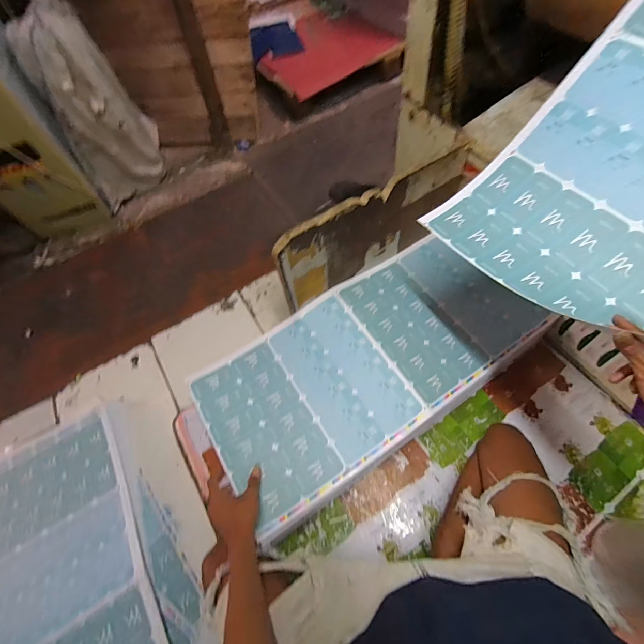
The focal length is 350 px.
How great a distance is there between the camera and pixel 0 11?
3.912 feet

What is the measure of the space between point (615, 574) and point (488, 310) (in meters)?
0.53

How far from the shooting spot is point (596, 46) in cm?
51.6

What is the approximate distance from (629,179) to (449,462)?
60.4cm

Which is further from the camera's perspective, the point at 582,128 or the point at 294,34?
the point at 294,34

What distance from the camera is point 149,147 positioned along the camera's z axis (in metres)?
1.37

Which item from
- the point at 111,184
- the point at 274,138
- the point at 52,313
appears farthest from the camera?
the point at 274,138

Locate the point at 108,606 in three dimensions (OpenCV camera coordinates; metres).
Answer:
(-0.417, 0.556, 0.719)

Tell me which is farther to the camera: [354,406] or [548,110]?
[354,406]

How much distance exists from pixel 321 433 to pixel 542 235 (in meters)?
0.54

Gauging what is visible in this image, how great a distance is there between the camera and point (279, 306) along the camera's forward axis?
3.700 ft

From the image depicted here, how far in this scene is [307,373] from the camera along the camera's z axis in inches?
30.58

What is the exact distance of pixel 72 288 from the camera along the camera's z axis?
1213mm

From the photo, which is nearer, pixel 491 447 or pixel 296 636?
pixel 296 636

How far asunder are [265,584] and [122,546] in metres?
0.43

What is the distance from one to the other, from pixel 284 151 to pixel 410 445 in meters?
1.29

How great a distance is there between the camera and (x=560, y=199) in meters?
0.52

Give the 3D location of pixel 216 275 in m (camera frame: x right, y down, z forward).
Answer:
(-0.348, -0.157, 1.166)

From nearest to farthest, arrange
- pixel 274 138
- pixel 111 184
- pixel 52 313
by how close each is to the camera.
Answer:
pixel 52 313 → pixel 111 184 → pixel 274 138

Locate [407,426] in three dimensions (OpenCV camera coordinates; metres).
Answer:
(0.173, 0.208, 0.699)

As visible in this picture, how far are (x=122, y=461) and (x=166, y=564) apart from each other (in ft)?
0.84

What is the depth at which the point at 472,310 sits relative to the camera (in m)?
0.81

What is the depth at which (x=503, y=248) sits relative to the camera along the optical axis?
1.785ft
